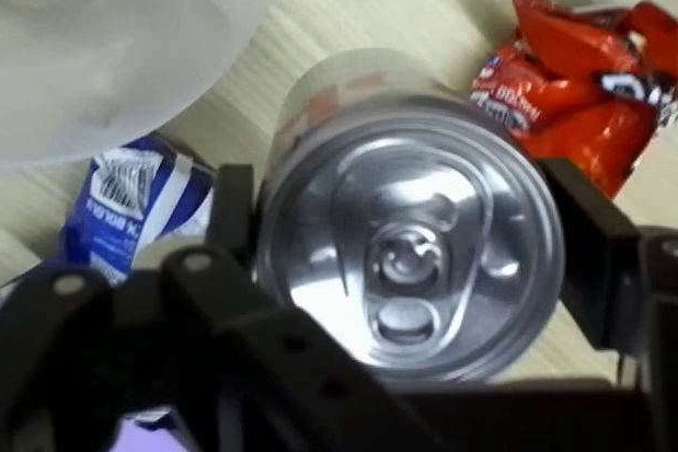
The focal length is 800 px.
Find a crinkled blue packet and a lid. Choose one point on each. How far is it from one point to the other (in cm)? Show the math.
Crinkled blue packet: at (145, 195), depth ≈ 34.4 cm
Lid: at (412, 252), depth ≈ 14.6 cm
Difference in the image plane ≈ 7.4 cm
Depth difference = 34.4 - 14.6 = 19.8 cm
Total distance = √(difference in the image plane² + depth difference²) = √(7.4² + 19.8²) = 21.1 cm
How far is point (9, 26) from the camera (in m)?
0.361
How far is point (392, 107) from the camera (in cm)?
14.8
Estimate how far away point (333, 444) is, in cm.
7.5
